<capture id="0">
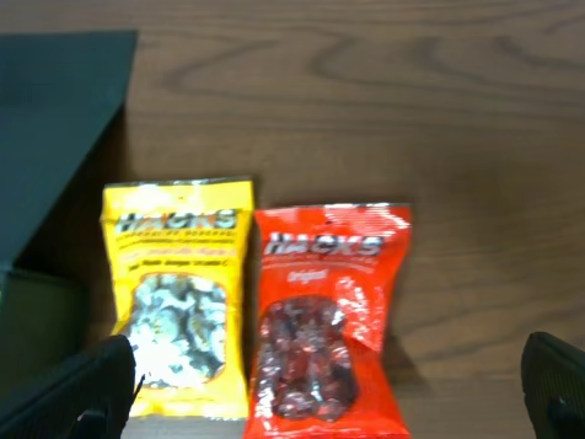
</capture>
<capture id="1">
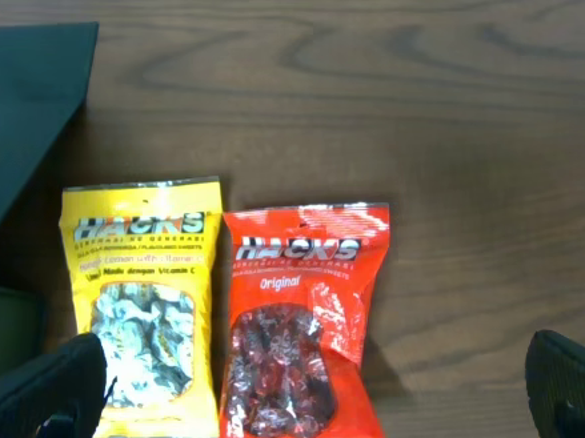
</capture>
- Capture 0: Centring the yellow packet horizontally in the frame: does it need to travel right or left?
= right
